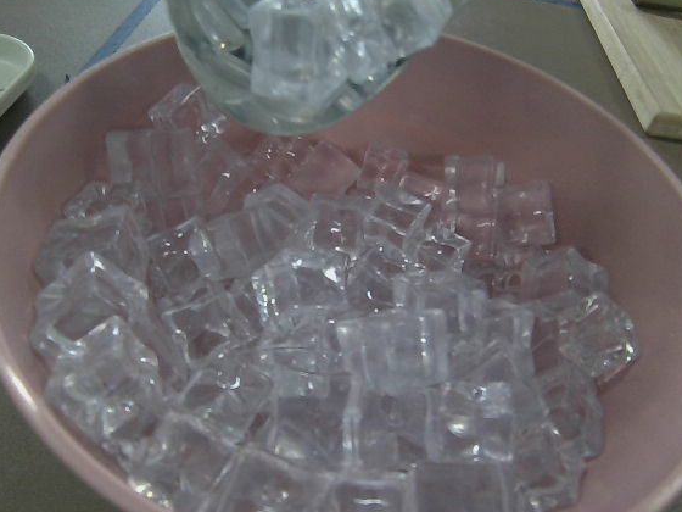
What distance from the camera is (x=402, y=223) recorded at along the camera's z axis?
8.30 inches

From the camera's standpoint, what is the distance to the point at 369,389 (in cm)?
15.4

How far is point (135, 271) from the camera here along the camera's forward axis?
17.3 centimetres

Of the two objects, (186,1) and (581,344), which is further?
(581,344)

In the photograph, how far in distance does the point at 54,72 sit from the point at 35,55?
24 millimetres

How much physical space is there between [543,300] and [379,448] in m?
0.087

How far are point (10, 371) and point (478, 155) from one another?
0.617 ft

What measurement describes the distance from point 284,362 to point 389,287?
0.051 metres

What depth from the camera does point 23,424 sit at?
199 millimetres

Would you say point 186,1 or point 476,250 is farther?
point 476,250

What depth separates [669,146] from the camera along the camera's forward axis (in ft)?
1.216

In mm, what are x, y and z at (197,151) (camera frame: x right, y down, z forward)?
(-51, -37, 204)

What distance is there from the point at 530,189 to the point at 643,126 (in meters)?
0.210

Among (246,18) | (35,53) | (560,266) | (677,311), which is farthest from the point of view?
(35,53)

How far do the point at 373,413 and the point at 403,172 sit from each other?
11.9 cm

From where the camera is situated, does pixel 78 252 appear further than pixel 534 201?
No

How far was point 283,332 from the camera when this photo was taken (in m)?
0.168

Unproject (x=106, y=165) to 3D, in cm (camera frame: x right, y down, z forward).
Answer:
(-7.7, -3.0, 18.7)

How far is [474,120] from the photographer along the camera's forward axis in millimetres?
236

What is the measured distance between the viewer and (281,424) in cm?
14.3

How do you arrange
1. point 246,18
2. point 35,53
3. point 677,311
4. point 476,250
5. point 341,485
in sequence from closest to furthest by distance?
1. point 341,485
2. point 246,18
3. point 677,311
4. point 476,250
5. point 35,53

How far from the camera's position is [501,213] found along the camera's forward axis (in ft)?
0.736

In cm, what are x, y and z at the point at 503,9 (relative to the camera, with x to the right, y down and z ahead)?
(13.7, -20.8, 47.7)
